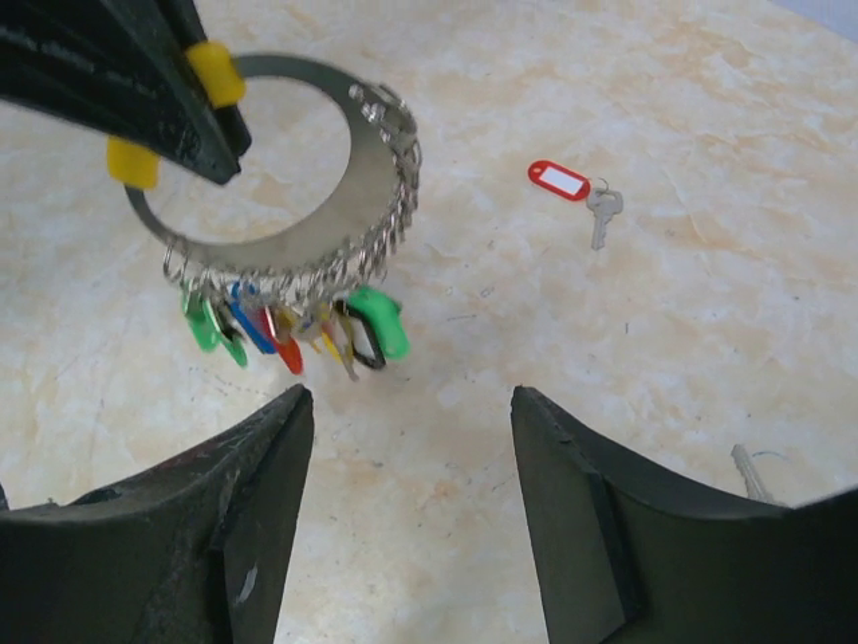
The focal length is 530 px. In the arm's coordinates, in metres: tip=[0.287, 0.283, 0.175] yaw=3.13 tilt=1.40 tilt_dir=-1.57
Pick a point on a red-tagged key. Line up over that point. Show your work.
Red-tagged key: at (550, 175)
Where the gripper would land: (435, 509)
Offset right in the picture ≈ 0.086 m
Offset up in the picture ≈ 0.232 m
Picture right, in the arm's axes = (cos(yaw), sin(yaw)) = (cos(3.13), sin(3.13)) = (-1.000, 0.012)
Picture up, in the arm's axes = (-sin(yaw), cos(yaw)) = (-0.012, -1.000)
Move = offset right * picture right + offset up * picture up = 0.086 * (-1.000, 0.012) + 0.232 * (-0.012, -1.000) = (-0.089, -0.231) m
New position = tip + move = (0.287, 0.283) + (-0.089, -0.231) = (0.198, 0.052) m
Distance to move = sqrt((-0.089)^2 + (-0.231)^2) = 0.248 m
Lined up already (within 0.02 m)? 0.248 >= 0.02, so no
